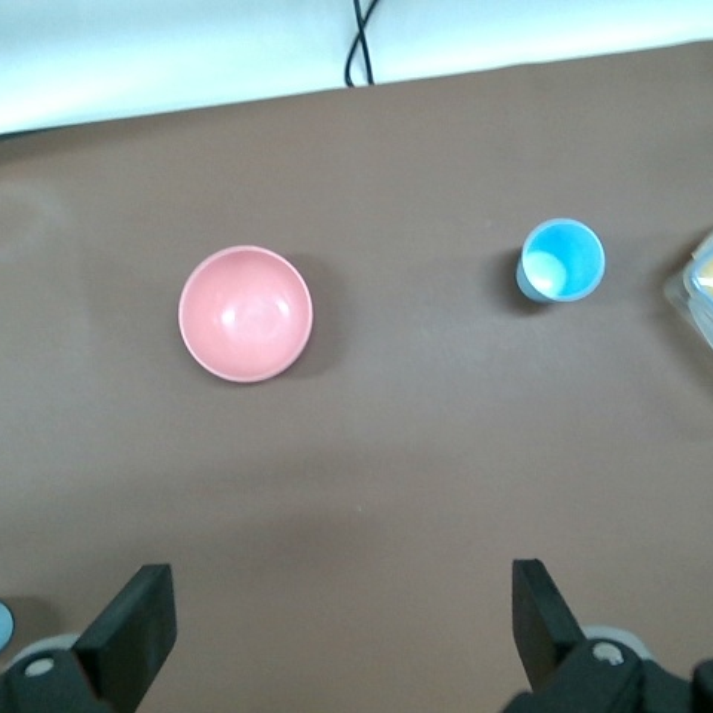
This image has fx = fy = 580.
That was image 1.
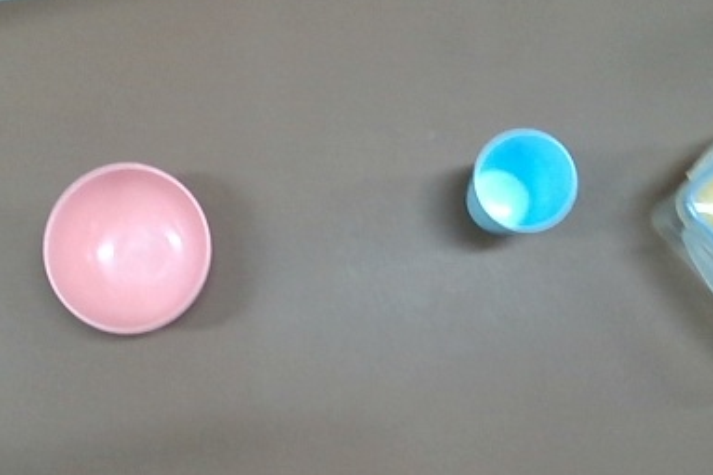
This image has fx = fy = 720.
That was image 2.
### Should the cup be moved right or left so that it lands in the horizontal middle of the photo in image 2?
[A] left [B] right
A

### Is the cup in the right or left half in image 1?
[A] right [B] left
A

